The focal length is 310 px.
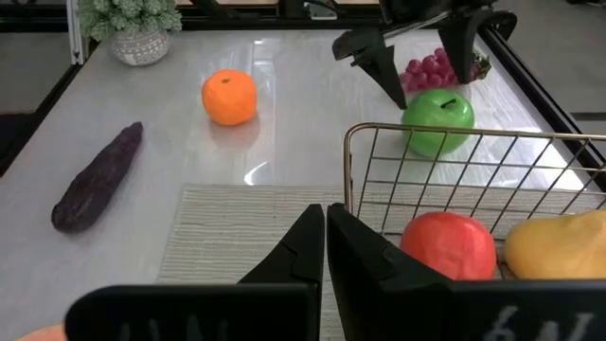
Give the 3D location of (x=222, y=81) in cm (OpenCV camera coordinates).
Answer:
(-10.0, -11.2, 39.6)

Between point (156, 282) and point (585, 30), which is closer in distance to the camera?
point (156, 282)

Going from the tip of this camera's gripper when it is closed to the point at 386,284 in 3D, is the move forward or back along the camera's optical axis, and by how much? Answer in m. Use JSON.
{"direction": "back", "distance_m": 0.052}

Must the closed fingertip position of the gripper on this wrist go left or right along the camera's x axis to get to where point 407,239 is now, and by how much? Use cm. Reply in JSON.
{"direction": "right", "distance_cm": 8.2}

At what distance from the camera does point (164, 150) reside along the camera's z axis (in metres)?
0.396

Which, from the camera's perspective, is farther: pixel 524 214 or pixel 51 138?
pixel 51 138

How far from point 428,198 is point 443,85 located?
20.4 cm

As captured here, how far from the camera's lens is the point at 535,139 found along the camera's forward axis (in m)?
0.413

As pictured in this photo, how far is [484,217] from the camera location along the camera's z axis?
13.24 inches

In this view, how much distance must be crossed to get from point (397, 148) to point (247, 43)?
0.340 metres

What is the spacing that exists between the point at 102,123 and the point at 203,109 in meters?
0.137

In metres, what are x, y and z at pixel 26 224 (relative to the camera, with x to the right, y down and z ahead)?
(-0.293, 0.059, 0.326)

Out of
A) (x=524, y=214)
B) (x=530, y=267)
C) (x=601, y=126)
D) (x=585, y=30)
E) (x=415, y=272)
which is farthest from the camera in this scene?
(x=585, y=30)

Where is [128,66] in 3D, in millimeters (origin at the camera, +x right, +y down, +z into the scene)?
(-288, -171, 513)

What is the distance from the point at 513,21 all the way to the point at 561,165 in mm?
346

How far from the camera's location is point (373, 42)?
1.003 ft

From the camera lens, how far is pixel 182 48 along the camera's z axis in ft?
1.798

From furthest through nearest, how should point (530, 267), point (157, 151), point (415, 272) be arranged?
point (157, 151) → point (530, 267) → point (415, 272)

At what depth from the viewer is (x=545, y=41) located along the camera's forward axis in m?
2.186

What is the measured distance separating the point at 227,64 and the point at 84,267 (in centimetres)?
35.9

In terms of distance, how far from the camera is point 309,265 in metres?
0.065

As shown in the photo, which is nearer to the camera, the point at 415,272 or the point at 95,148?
the point at 415,272

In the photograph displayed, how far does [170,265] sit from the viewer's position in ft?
0.979

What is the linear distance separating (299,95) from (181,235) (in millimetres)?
265

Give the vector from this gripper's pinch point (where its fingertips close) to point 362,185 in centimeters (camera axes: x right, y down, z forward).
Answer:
(6.1, 0.0, 25.5)

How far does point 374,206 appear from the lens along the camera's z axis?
344 mm

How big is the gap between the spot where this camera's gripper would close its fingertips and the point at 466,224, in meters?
0.199
